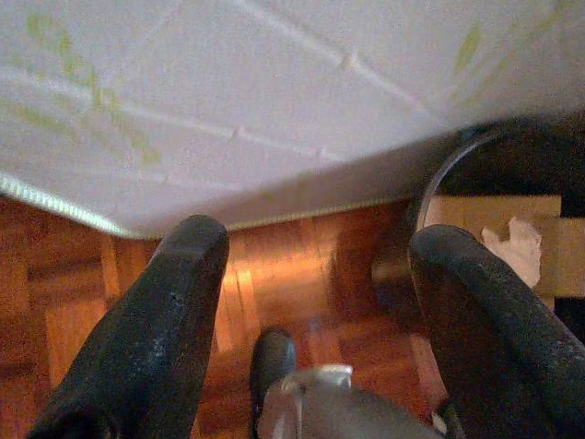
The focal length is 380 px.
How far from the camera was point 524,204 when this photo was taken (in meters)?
0.49

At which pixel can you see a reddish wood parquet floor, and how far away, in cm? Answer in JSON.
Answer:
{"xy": [300, 284], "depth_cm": 62.9}

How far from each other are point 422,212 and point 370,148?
8.4 cm

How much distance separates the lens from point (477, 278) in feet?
0.24

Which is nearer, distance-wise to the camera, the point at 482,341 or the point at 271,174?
the point at 482,341

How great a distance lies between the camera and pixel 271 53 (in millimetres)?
197

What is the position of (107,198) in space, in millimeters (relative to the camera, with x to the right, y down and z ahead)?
(-176, -19, 350)

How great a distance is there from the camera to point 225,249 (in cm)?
10.1

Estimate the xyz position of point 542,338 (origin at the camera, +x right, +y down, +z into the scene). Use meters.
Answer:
(0.041, 0.020, 0.060)

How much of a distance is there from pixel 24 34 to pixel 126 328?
15.3 centimetres

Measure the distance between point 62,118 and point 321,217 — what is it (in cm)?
48.0

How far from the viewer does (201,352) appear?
0.08m

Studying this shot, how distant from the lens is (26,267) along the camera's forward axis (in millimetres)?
603

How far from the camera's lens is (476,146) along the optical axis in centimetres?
39.5

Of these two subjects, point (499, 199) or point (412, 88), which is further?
point (499, 199)

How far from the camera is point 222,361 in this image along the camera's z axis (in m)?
0.59

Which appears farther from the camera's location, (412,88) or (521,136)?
(521,136)

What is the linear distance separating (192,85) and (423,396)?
613 mm
